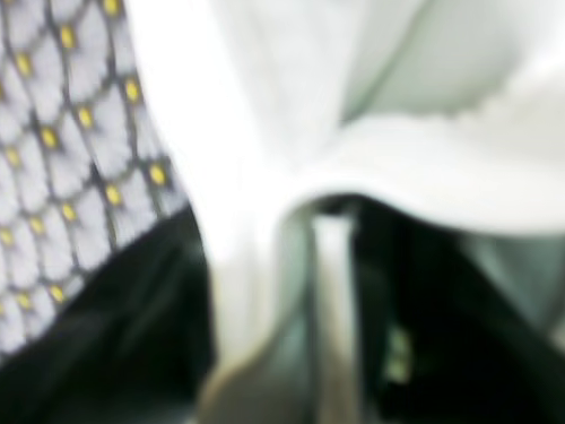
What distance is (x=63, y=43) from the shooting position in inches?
8.25

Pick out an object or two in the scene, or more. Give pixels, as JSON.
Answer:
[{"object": "T-shirt", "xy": [518, 57]}]

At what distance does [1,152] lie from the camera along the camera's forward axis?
0.244 m

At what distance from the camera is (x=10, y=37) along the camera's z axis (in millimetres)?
227

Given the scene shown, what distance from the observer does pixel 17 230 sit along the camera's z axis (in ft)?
0.805
